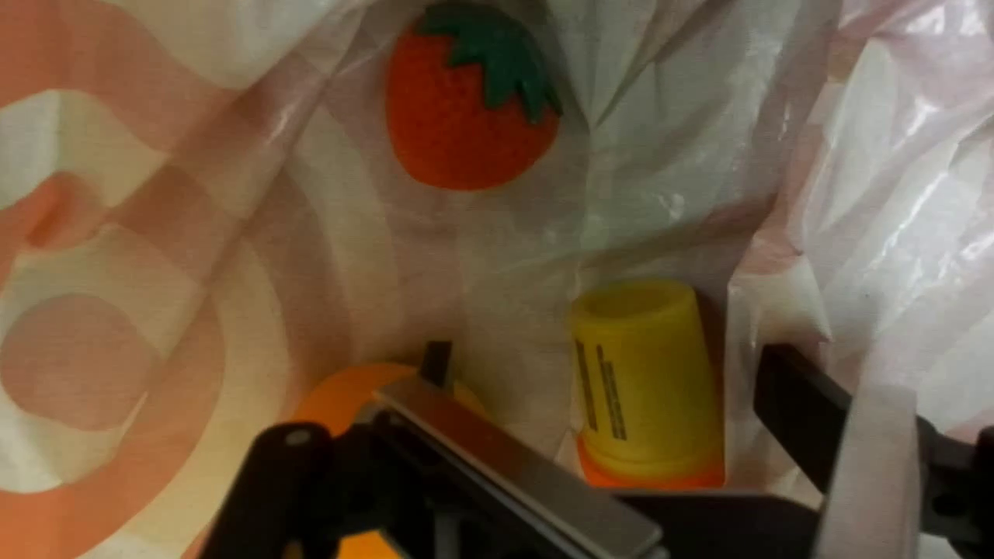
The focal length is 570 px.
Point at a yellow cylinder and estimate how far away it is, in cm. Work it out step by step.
Pixel: (650, 437)
Edges: (580, 389), (714, 380)
Size in pixels = √((714 - 580)² + (389 - 380)²) = 134 px
Actual size ≈ 4.0 cm
Depth = focal length · actual size / size in pixels = 570 · 4.0 / 134 = 17.0 cm
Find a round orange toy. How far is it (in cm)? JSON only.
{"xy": [474, 109], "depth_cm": 14.8}
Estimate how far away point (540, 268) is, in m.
0.19
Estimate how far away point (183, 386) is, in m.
0.21
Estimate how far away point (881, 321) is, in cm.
17.5
